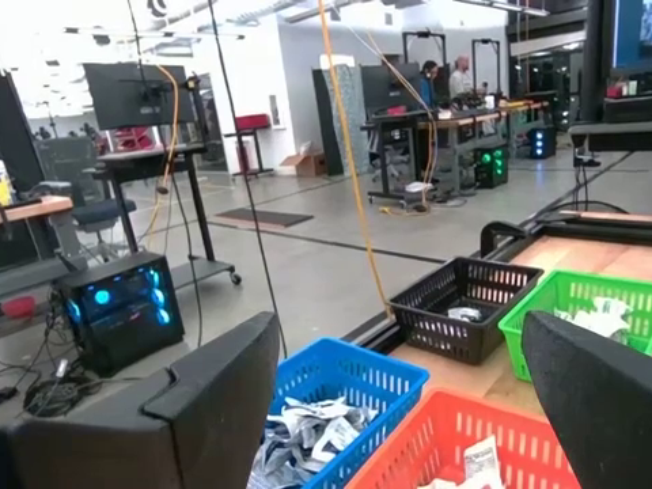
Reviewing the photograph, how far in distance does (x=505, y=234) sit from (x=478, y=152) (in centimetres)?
353.3

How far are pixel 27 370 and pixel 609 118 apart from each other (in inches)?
93.59

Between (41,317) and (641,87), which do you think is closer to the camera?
(641,87)

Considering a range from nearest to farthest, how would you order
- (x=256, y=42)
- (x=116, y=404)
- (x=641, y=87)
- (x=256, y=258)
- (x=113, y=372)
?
(x=116, y=404) → (x=641, y=87) → (x=113, y=372) → (x=256, y=258) → (x=256, y=42)

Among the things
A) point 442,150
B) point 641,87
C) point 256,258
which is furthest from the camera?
point 442,150

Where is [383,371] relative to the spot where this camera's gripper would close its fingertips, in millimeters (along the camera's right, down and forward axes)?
(26, 77, 224)

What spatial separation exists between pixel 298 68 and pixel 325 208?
2051mm

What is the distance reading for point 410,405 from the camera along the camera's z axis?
11.75 inches

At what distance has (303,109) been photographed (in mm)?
5277

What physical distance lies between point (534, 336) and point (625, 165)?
4.688 metres

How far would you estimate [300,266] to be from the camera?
9.378ft

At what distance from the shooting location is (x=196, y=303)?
2.529 m

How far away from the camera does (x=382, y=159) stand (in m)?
3.952

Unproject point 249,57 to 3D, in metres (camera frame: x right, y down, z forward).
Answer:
(-0.892, -2.194, 5.251)

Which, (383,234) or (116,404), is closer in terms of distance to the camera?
(116,404)

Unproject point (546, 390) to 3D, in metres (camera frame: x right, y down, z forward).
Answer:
(0.047, 0.031, 0.090)

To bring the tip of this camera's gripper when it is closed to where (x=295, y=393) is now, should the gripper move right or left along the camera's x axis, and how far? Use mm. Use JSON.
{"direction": "left", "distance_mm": 42}

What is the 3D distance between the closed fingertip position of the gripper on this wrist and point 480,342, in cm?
30.9

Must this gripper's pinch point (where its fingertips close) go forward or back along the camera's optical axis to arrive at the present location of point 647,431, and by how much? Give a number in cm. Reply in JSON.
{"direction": "back", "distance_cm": 4.6}

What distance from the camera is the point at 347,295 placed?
2.358m

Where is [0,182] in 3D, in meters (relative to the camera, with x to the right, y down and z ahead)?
(-1.448, -0.275, 2.060)

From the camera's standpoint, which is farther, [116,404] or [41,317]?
[41,317]

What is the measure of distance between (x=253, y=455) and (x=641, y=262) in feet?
2.100

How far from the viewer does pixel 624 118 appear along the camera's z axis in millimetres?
831

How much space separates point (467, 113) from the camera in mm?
3835

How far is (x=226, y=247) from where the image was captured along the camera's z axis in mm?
3433

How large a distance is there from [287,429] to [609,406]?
0.842 feet
